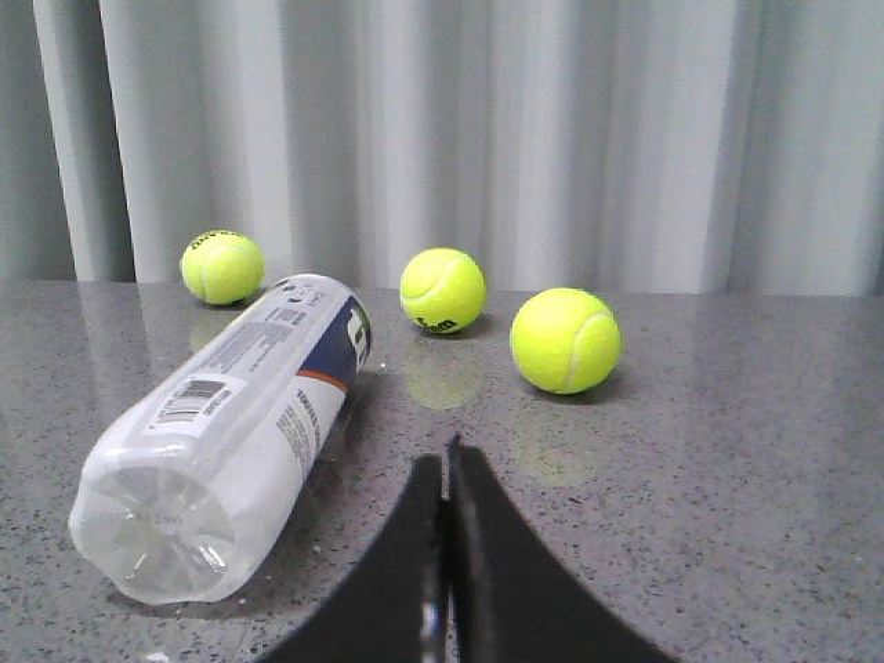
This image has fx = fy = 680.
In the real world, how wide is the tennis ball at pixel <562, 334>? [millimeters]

Around 65 millimeters

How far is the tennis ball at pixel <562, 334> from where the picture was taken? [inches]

Around 15.7 inches

